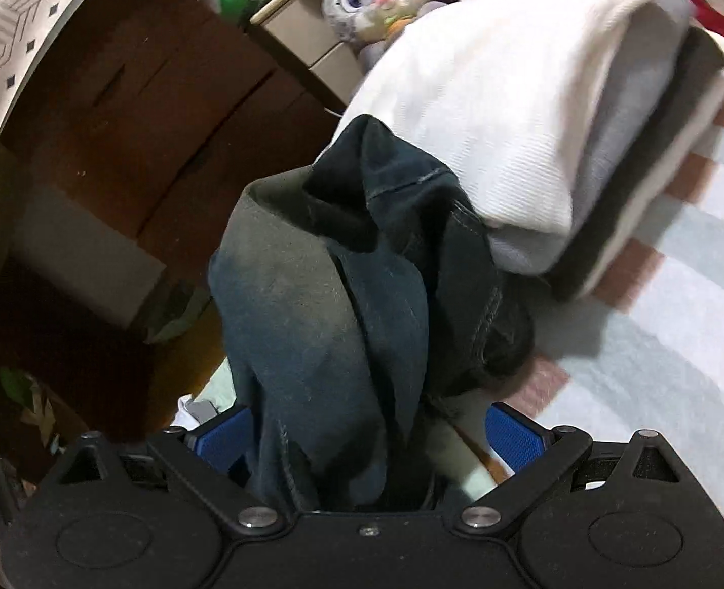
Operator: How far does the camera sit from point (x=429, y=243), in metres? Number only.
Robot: 0.199
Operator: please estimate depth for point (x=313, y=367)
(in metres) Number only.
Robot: 0.174
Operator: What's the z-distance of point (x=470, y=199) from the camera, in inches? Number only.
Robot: 7.7
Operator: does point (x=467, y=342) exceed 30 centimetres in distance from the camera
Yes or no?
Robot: no
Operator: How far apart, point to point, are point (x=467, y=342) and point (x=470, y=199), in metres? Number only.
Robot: 0.082
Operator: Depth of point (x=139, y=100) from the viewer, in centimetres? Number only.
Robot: 39.3
